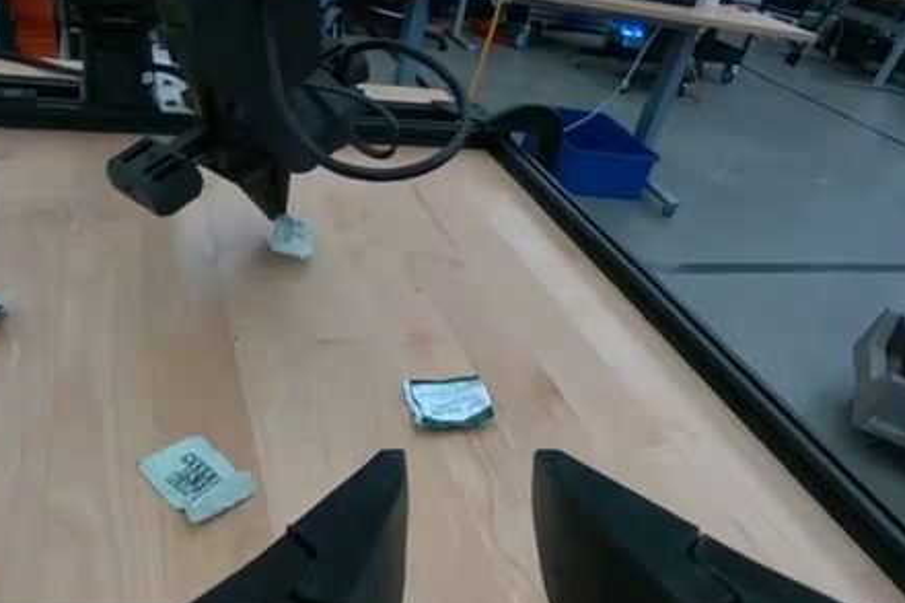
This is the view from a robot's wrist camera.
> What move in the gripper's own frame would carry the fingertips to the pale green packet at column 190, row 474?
Left 109 mm, down 100 mm and forward 173 mm
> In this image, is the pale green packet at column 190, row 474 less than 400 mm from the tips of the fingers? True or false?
True
